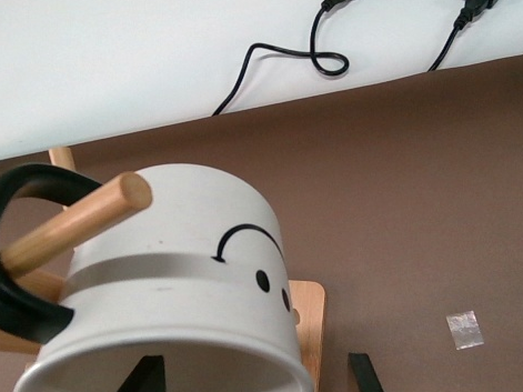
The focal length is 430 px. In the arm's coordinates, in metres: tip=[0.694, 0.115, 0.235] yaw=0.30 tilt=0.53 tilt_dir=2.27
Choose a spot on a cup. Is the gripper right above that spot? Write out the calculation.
Cup: pixel (184, 283)
Where the gripper would land: (264, 373)
Offset right in the picture: about -0.008 m
Offset up in the picture: about 0.024 m
Picture right, in the arm's axes = (cos(yaw), sin(yaw)) = (cos(0.30), sin(0.30)) = (0.955, 0.296)
Picture up, in the arm's axes = (-sin(yaw), cos(yaw)) = (-0.296, 0.955)
Move = offset right * picture right + offset up * picture up = -0.008 * (0.955, 0.296) + 0.024 * (-0.296, 0.955) = (-0.015, 0.021) m
New position = tip + move = (0.694, 0.115) + (-0.015, 0.021) = (0.679, 0.136) m
Length of the move = sqrt((-0.015)^2 + 0.021^2) = 0.026 m
Lined up (within 0.02 m)? 0.026 >= 0.02, so no
